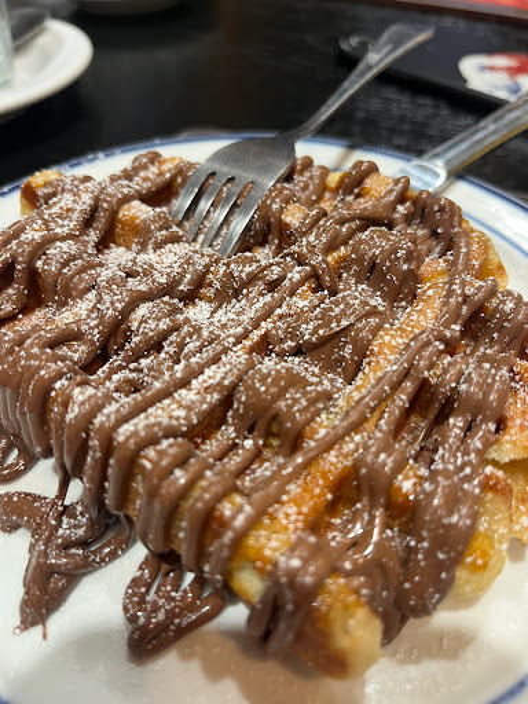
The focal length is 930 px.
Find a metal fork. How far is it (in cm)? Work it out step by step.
Position in the image: (274, 150)
Edge pixels: (189, 230), (425, 26)
Size in pixels = sqrt((425 - 189)^2 + (230 - 26)^2) = 312 px
True size ≈ 14.7 cm
Distance from the camera = focal length * true size / size in pixels = 930 * 14.7 / 312 = 43.8 cm
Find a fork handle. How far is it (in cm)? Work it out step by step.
Position in the image: (366, 72)
Edge pixels: (292, 139), (424, 25)
Size in pixels = sqrt((424 - 292)^2 + (139 - 25)^2) = 174 px
True size ≈ 10.0 cm
Distance from the camera = focal length * true size / size in pixels = 930 * 10.0 / 174 = 53.4 cm
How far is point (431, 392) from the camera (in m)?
0.351
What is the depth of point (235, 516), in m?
0.323
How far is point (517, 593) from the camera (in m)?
0.351
